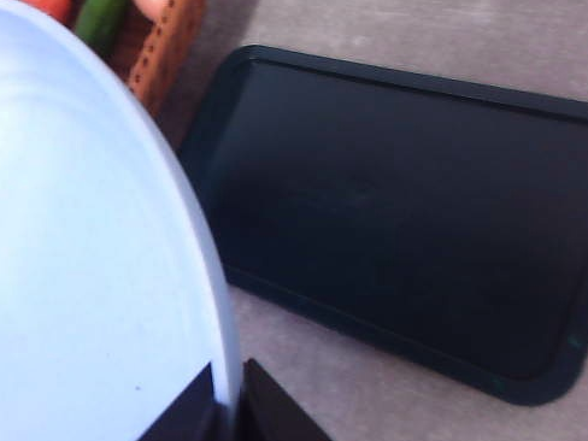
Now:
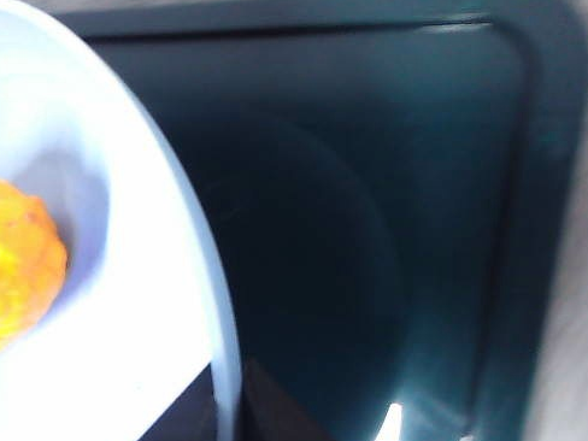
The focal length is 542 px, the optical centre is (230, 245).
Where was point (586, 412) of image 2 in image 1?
out of view
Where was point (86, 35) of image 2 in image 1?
[361, 75]
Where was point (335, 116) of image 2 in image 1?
[519, 152]
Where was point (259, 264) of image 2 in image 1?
[454, 218]
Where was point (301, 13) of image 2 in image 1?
[510, 98]
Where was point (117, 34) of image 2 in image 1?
[384, 80]
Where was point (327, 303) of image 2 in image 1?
[494, 244]
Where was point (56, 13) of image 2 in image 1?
[336, 59]
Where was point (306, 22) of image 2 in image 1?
[512, 103]
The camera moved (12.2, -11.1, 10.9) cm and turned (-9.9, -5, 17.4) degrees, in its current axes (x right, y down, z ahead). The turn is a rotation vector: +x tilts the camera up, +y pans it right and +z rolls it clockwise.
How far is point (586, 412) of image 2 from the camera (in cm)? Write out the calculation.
Match in image 1: out of view, so can't triangulate
Depth by eye ≈ 13.0 cm
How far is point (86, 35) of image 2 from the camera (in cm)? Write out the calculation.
Match in image 1: (361, 75)
Lens distortion: small
Corrected for the turn = (361, 75) rotated by (9.9, 5, -17.4) degrees = (346, -82)
Disparity in x = 346 − 86 = 260 px
Pixels from centre = 346 − 230 = 116 px
Depth = (focal length × move right − pixels from centre × move ahead) / disparity = (542 × 12.2 − 116 × 10.9) / 260 = (6612.4 − 1264.4) / 260 = 5348 / 260 = 20.6 cm
